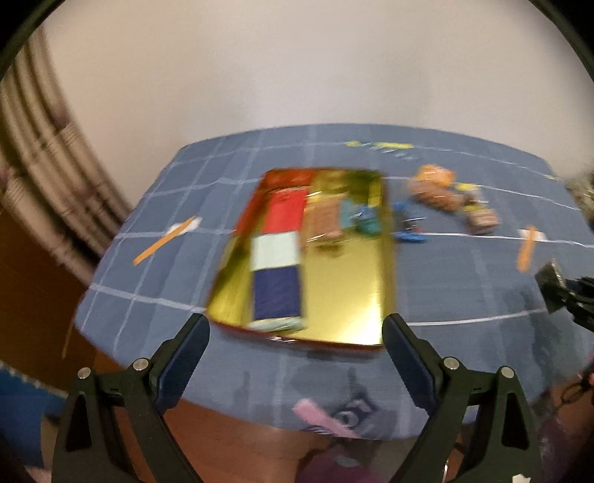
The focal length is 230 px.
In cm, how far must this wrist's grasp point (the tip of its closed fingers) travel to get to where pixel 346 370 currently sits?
11.5

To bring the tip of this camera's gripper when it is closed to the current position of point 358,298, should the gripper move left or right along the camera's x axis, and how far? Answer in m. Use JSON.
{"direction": "right", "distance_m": 0.069}

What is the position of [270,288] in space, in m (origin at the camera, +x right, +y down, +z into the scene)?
(-0.027, 0.038, 0.243)

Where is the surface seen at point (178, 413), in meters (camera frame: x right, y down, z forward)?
(-0.449, 0.614, 0.631)

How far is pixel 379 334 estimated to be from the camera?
214 millimetres

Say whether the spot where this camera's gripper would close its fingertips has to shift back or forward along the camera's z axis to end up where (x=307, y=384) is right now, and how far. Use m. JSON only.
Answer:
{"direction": "forward", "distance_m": 0.065}

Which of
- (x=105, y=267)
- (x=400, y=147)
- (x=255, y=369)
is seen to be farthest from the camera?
(x=400, y=147)

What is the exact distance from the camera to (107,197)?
2.403 feet

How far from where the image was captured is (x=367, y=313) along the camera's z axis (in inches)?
9.07

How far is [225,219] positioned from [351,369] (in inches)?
11.04

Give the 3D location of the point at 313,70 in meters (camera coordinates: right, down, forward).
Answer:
(0.040, -0.420, 0.402)

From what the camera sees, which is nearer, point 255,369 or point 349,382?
point 349,382

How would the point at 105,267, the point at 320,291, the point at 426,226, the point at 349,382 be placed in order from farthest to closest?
the point at 105,267
the point at 426,226
the point at 320,291
the point at 349,382

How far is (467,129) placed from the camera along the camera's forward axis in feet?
1.371

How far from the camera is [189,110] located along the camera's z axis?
50.5cm

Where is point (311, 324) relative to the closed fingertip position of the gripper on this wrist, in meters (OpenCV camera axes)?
(0.017, 0.041, 0.102)

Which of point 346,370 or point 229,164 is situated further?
point 229,164

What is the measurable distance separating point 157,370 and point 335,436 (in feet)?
0.614

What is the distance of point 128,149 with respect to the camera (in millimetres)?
611

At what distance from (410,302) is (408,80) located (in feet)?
1.633

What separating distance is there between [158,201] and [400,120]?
1.994ft

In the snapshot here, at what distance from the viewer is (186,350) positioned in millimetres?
79

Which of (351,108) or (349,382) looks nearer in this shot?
(349,382)

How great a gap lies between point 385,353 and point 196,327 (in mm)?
186

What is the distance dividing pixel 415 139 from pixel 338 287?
0.416 metres

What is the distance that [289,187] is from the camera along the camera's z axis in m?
0.348

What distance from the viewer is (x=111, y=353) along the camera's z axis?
0.234m
